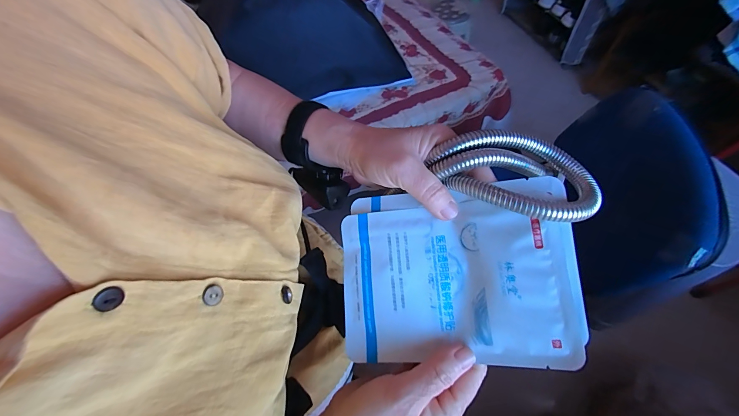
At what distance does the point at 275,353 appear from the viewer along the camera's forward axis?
0.223 m

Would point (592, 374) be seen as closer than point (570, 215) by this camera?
No

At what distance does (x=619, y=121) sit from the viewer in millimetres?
791

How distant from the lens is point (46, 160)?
0.464ft

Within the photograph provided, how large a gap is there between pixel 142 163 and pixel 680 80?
200.5 centimetres

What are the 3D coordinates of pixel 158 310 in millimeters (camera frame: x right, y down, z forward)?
(-112, 54, 174)

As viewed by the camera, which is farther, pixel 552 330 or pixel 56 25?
pixel 552 330

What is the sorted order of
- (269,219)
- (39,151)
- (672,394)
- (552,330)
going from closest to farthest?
(39,151) < (552,330) < (269,219) < (672,394)

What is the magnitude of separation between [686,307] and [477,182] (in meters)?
1.595

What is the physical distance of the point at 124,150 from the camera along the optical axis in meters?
0.176

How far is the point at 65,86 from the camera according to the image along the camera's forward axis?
0.157 m

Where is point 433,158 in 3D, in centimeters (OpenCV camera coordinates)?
(5.1, -3.9, 26.0)

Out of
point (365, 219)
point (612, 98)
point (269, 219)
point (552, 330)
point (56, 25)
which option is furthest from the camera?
point (612, 98)

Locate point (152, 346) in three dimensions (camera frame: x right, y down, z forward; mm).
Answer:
(-113, 72, 171)

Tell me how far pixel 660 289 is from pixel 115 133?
4.173ft

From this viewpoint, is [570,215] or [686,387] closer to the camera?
[570,215]

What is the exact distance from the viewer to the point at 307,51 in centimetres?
112.1

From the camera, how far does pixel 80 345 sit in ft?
0.485

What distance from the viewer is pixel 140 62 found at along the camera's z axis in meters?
0.196

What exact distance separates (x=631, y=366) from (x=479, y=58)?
49.00 inches

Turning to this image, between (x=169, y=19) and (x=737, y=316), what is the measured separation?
5.874 feet

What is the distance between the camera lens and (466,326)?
244mm

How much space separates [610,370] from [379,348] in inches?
48.89
